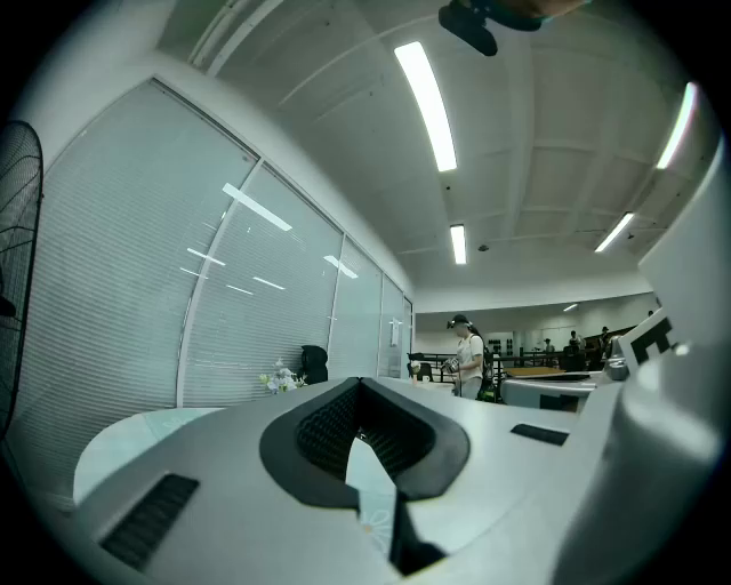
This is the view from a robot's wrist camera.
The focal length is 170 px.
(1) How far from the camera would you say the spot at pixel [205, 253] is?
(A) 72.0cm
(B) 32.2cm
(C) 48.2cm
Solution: A
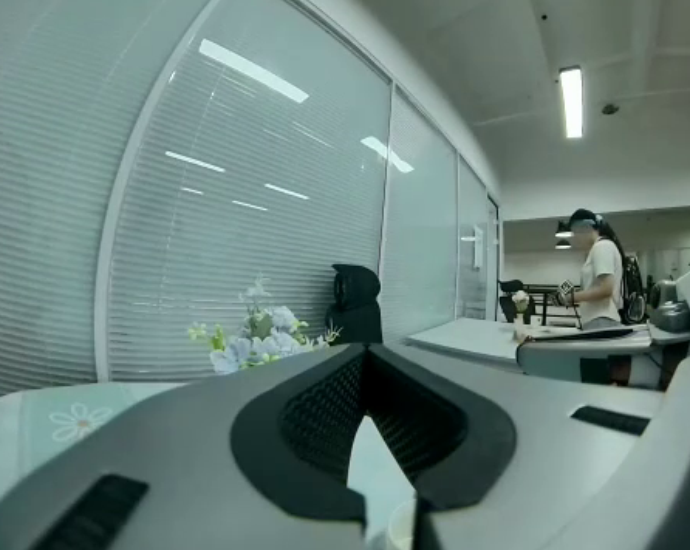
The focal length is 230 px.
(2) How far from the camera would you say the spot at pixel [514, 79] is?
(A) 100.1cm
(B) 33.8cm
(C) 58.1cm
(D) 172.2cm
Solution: D
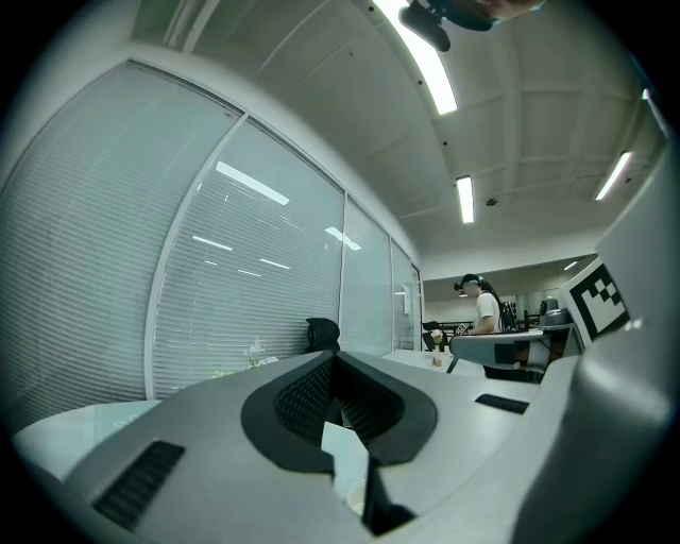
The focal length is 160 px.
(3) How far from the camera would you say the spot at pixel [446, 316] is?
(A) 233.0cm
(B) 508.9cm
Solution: B
